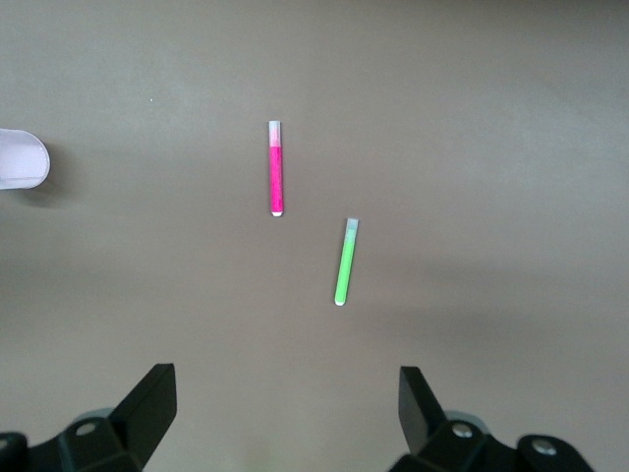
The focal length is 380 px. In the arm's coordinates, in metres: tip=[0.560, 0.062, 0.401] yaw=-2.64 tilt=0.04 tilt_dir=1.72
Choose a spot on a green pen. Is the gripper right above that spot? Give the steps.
Green pen: at (352, 223)
Going straight down, the gripper lands at: (311, 234)
Error right in the image ≈ 0.060 m
Error up in the image ≈ 0.016 m
Image right, in the arm's axes = (cos(yaw), sin(yaw)) = (cos(-2.64), sin(-2.64)) = (-0.877, -0.481)
Image up, in the arm's axes = (-sin(yaw), cos(yaw)) = (0.481, -0.877)
Move = error right × image right + error up × image up = 0.060 × (-0.877, -0.481) + 0.016 × (0.481, -0.877) = (-0.045, -0.043) m
New position = tip + move = (0.560, 0.062) + (-0.045, -0.043) = (0.515, 0.019) m
Distance to move = √((-0.045)² + (-0.043)²) = 0.062 m
Lined up (within 0.02 m)? 0.062 ≥ 0.02, so no
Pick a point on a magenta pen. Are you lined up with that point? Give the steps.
Magenta pen: at (273, 125)
Going straight down, the gripper lands at: (311, 234)
Error right in the image ≈ -0.050 m
Error up in the image ≈ 0.156 m
Image right, in the arm's axes = (cos(yaw), sin(yaw)) = (cos(-2.64), sin(-2.64)) = (-0.877, -0.481)
Image up, in the arm's axes = (-sin(yaw), cos(yaw)) = (0.481, -0.877)
Move = error right × image right + error up × image up = -0.050 × (-0.877, -0.481) + 0.156 × (0.481, -0.877) = (0.119, -0.113) m
New position = tip + move = (0.560, 0.062) + (0.119, -0.113) = (0.679, -0.051) m
Distance to move = √(0.119² + (-0.113)²) = 0.164 m
Lined up (within 0.02 m)? 0.164 ≥ 0.02, so no
